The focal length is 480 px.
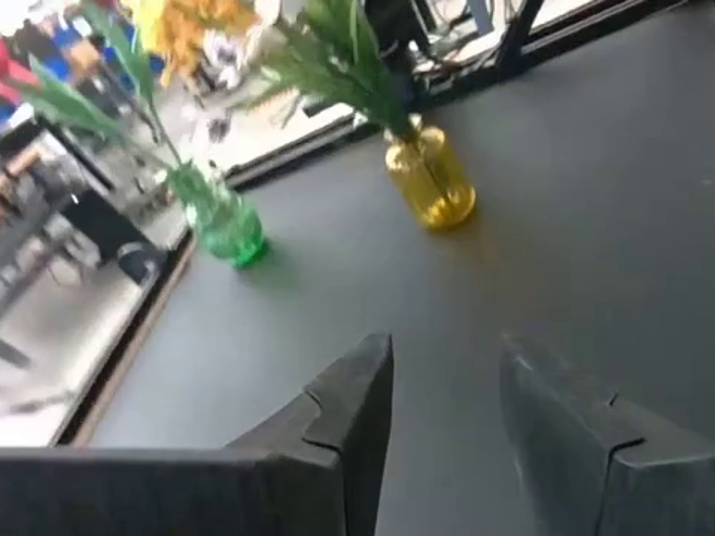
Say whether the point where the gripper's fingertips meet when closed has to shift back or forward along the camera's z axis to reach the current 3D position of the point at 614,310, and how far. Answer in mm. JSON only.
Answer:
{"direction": "forward", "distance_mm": 187}

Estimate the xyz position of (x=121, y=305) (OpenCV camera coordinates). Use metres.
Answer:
(-1.591, 0.260, 3.445)

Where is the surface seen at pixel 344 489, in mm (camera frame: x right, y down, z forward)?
(-1, 28, 61)

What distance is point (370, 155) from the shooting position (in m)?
0.661

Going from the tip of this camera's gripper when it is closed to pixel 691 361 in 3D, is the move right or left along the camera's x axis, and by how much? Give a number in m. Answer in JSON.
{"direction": "right", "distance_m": 0.163}

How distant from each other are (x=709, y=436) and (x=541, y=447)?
8.18 inches

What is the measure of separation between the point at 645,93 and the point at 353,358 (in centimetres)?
48.5

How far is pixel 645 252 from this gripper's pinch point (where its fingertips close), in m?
0.272

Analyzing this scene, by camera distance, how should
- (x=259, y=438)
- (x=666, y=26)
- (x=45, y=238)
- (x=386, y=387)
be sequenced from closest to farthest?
(x=259, y=438) < (x=386, y=387) < (x=666, y=26) < (x=45, y=238)

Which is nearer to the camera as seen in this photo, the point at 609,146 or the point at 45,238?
the point at 609,146

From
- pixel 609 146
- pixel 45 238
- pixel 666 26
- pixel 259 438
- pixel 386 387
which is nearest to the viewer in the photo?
pixel 259 438

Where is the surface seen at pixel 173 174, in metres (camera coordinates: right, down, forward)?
(-0.203, -0.104, 0.562)

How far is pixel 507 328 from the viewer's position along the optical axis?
0.331 m

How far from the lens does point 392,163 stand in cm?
43.0

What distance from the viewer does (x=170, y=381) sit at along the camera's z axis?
0.519 metres

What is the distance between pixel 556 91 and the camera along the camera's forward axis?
0.526 meters

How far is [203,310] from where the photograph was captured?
0.596 m

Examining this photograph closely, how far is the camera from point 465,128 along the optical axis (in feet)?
1.883

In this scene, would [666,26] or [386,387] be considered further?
[666,26]

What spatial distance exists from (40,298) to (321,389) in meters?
4.929

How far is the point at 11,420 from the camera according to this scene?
3056 mm

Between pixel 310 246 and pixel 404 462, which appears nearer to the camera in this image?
pixel 404 462

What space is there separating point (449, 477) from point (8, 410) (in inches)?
146.46

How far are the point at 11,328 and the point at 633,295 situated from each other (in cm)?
479.9

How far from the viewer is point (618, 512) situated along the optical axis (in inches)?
2.11

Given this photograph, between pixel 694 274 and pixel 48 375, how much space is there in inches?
146.82

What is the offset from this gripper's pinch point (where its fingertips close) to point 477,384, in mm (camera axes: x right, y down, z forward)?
(58, 57, 205)
